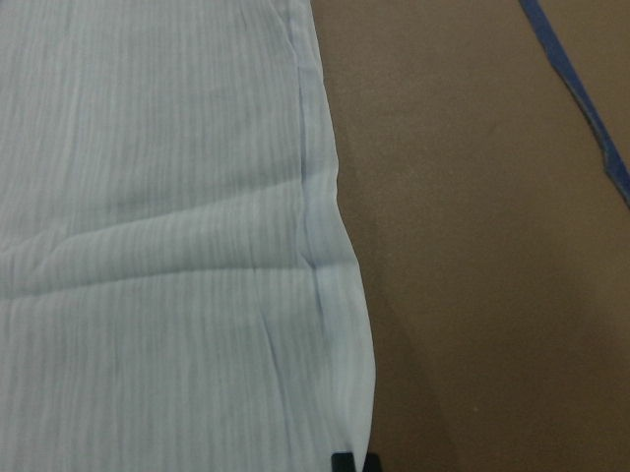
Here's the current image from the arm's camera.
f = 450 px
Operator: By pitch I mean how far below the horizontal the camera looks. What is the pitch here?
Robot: Roughly 64 deg
